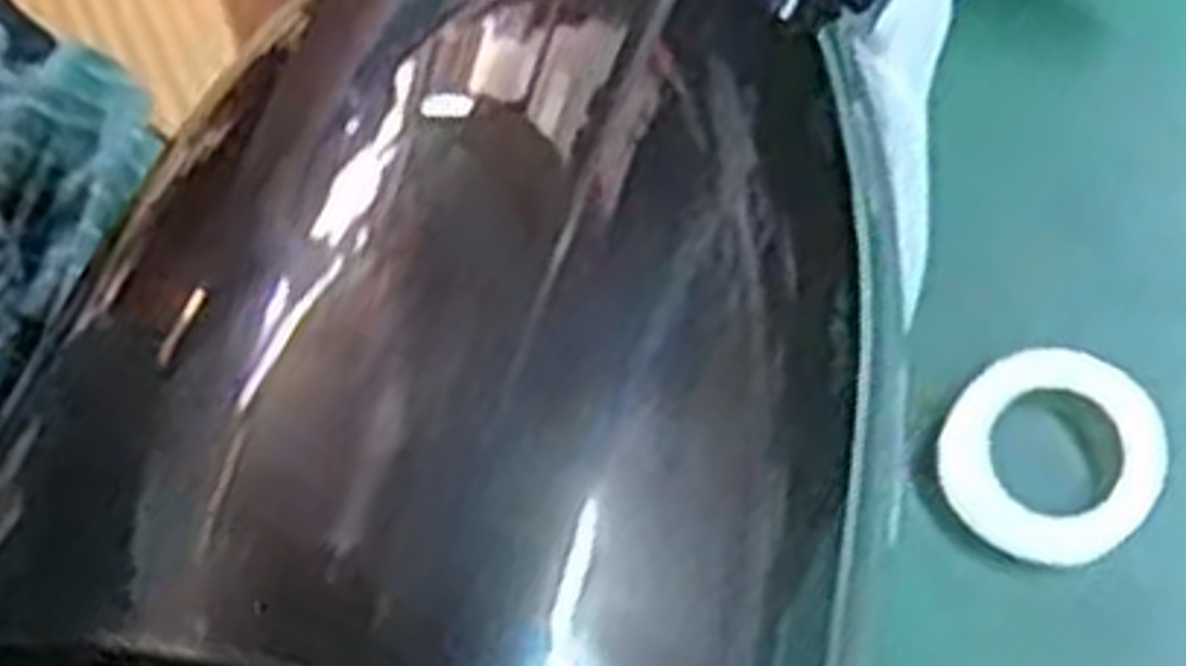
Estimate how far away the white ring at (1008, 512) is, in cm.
53.8
